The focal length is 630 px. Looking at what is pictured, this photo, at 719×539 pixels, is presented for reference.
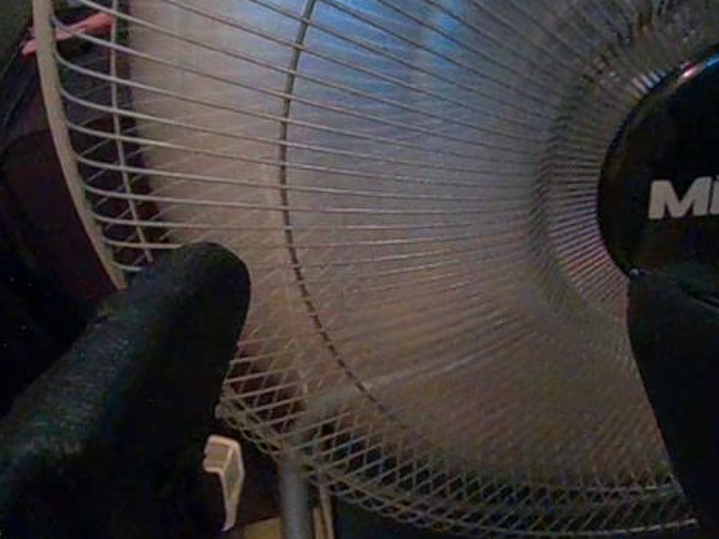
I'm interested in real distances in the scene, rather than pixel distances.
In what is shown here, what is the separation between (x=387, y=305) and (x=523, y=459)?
0.112 metres

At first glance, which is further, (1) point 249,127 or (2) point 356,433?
(2) point 356,433

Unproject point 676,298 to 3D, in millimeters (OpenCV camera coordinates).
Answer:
(43, 4, 85)

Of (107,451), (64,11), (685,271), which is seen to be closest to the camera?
(107,451)

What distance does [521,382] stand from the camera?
0.255 meters

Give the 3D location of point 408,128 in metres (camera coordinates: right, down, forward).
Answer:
(0.015, -0.042, 0.187)

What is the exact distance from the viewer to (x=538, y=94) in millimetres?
180

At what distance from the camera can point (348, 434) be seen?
0.278 m

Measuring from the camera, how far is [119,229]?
0.201 meters

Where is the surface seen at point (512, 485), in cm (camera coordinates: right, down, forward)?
(7.2, 10.2, 29.9)

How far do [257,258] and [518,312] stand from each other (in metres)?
0.095

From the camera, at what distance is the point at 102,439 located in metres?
0.063

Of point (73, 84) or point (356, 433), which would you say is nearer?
point (73, 84)

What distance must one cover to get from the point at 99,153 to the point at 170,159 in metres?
0.024

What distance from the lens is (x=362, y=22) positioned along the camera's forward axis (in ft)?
0.558

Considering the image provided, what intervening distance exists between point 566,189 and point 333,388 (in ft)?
0.407

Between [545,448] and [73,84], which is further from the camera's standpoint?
[545,448]

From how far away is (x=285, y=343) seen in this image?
0.248 metres

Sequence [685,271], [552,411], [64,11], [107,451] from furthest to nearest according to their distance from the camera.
1. [552,411]
2. [64,11]
3. [685,271]
4. [107,451]

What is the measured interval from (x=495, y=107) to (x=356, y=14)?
0.158 ft

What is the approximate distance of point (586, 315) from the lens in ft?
0.744

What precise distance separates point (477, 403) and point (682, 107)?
0.467ft

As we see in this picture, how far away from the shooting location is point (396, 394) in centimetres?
25.9
